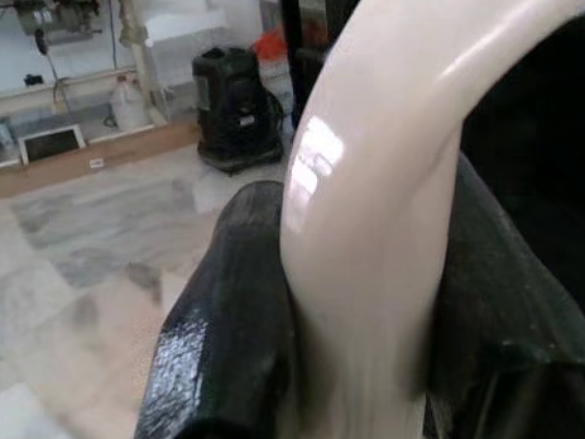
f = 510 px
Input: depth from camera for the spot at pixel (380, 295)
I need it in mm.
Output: Estimated at 61 mm.
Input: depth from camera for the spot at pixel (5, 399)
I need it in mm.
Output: Estimated at 1043 mm.
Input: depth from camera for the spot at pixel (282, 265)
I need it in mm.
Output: Estimated at 65 mm.
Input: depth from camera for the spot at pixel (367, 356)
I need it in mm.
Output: Estimated at 66 mm.
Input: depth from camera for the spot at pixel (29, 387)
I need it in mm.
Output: Estimated at 1060 mm.
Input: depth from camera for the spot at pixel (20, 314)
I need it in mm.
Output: Estimated at 1259 mm.
